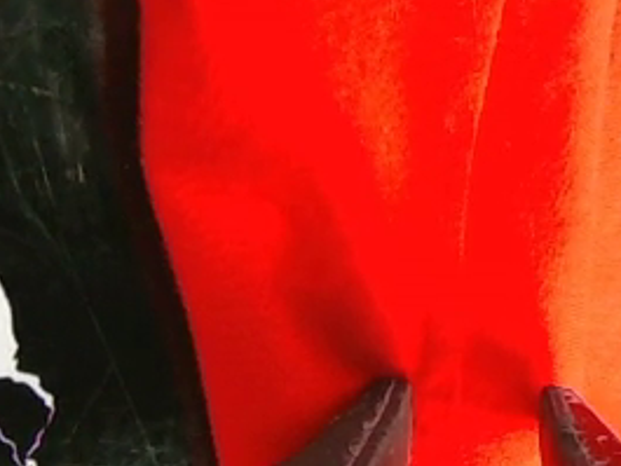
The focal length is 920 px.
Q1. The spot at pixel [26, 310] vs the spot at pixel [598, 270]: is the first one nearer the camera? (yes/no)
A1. Yes

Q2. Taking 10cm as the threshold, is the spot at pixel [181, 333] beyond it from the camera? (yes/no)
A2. Yes

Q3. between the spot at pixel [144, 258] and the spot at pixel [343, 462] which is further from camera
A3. Looks like the spot at pixel [144, 258].

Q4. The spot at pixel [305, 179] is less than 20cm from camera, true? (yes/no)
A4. Yes

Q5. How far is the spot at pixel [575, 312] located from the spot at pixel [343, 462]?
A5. About 6.8cm, straight-line.

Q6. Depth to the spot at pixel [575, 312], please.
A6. 15.4cm or so.

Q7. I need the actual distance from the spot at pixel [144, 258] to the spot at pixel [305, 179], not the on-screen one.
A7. Looks like 2.4cm.

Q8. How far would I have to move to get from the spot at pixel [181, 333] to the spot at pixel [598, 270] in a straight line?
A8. Close to 7.8cm.

